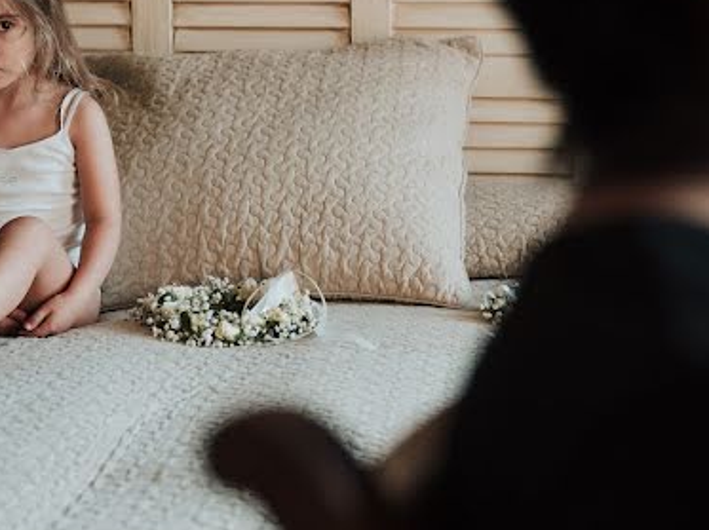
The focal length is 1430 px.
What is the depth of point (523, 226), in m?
2.568
